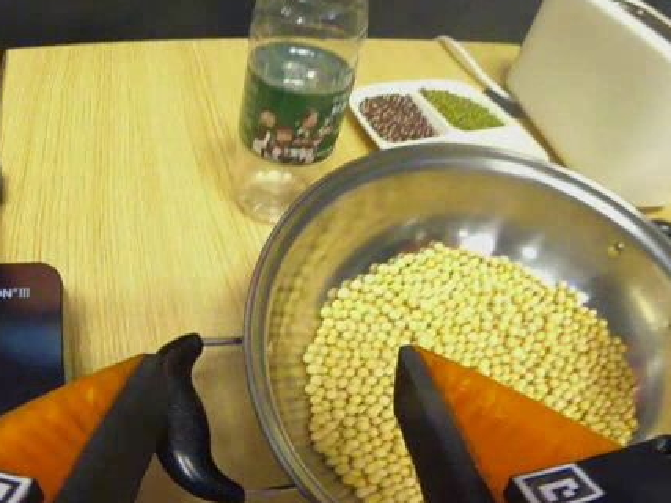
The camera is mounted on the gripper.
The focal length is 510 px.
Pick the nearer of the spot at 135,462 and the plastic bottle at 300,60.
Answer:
spot at 135,462
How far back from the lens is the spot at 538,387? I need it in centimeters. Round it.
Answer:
27
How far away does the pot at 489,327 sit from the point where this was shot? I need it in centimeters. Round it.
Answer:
29
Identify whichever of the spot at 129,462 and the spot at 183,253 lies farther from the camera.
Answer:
spot at 183,253
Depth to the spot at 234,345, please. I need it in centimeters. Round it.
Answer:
28
